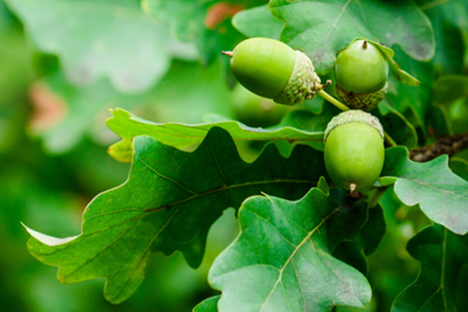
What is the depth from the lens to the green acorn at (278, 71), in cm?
30.3
